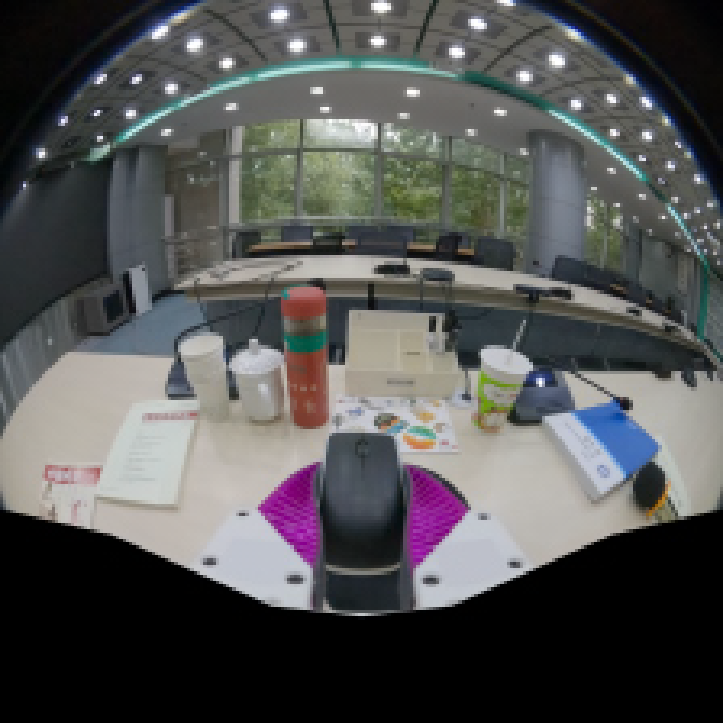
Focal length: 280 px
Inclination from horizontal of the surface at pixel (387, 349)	31 deg
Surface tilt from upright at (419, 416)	88 deg
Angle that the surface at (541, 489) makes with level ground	0 deg
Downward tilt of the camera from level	29 deg
